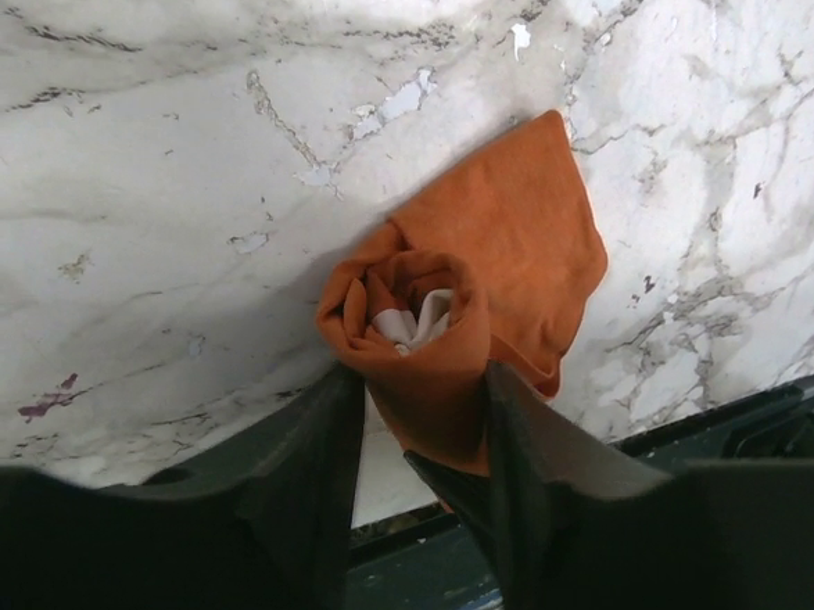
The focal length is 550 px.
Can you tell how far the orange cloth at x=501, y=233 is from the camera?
Roughly 17.4 cm from the viewpoint.
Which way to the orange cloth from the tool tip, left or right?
It's right for the orange cloth.
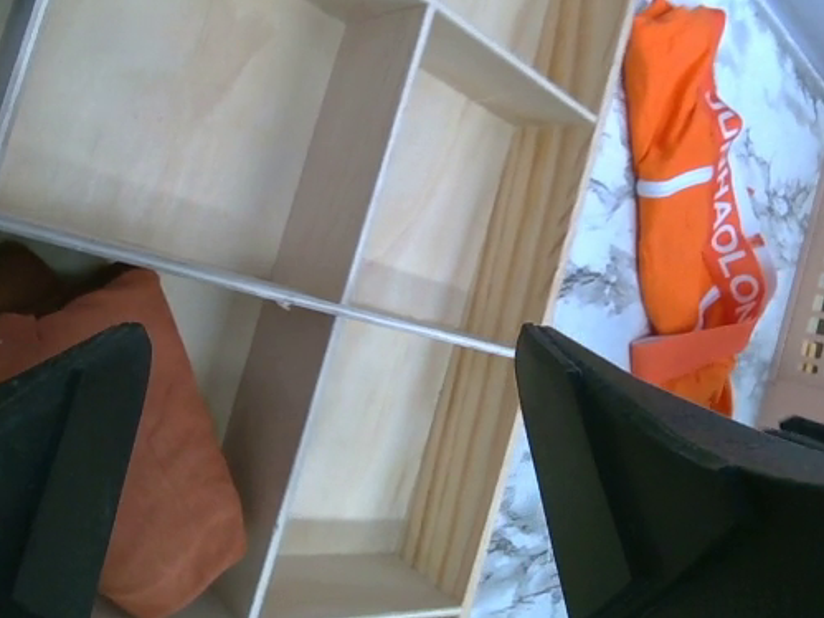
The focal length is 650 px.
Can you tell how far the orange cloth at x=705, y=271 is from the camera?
Roughly 44.5 cm from the viewpoint.
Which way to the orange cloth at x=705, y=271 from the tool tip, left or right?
It's right for the orange cloth at x=705, y=271.
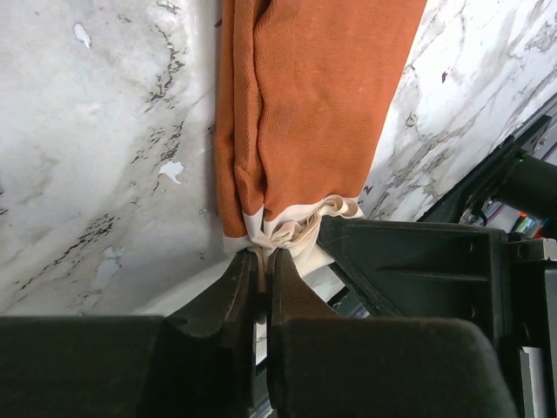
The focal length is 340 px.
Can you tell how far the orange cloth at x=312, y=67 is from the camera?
Roughly 12.0 cm from the viewpoint.
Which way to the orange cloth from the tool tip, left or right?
It's right for the orange cloth.
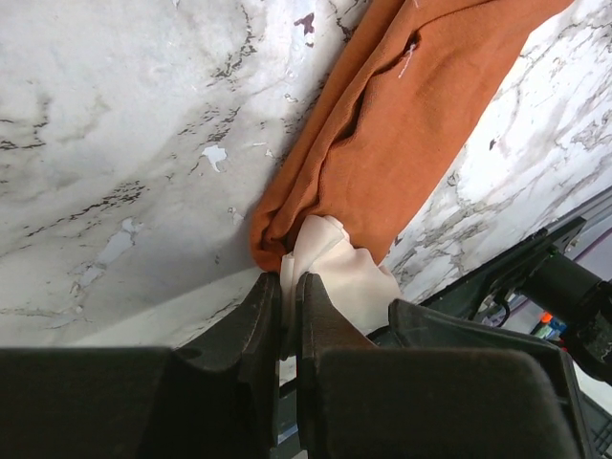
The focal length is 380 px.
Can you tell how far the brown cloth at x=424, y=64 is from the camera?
Roughly 13.6 cm from the viewpoint.
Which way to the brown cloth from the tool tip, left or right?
It's right for the brown cloth.
